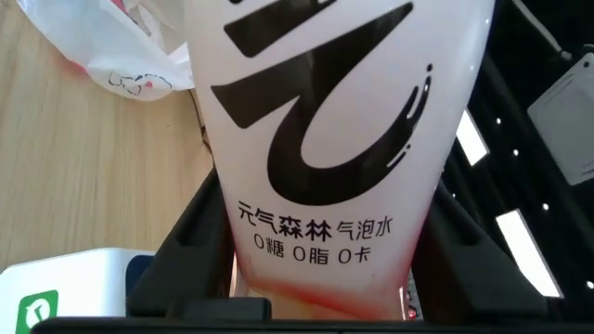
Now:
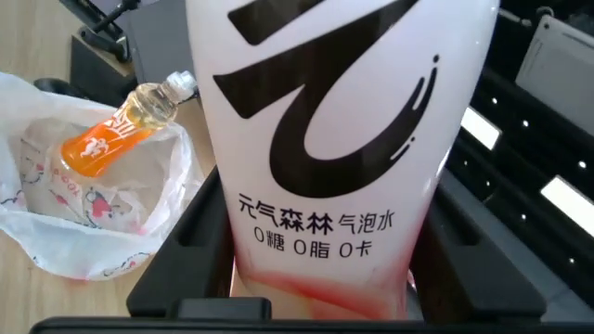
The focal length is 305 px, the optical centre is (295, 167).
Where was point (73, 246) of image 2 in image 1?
[81, 11]
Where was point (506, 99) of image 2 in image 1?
[509, 124]
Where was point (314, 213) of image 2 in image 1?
moved
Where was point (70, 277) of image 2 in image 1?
[65, 52]
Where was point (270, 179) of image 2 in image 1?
moved
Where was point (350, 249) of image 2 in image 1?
moved
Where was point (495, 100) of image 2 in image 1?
[499, 120]
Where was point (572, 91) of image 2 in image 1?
[575, 137]
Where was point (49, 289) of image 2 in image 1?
[31, 50]
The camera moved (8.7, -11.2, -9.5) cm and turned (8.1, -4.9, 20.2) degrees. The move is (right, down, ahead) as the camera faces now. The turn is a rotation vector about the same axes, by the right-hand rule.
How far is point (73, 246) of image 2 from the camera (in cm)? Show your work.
Match in image 1: (81, 11)
Lens distortion: small
Without the rotation = (81, 11) rotated by (-8.1, 4.9, -20.2) degrees = (96, 138)
Parallax in y = 138 - 246 = -108 px
Pixels from centre = 138 - 167 = -29 px
Depth = (focal length × move down - pixels from centre × move ahead) / parallax = (305 × (-11.2) - (-29) × (-9.5)) / (-108) = (-3416 - 275.5) / (-108) = -3691.5 / (-108) = 34.2 cm
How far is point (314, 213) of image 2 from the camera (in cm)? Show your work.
Match in image 1: it moved, so can't triangulate
Depth ≈ 7.0 cm
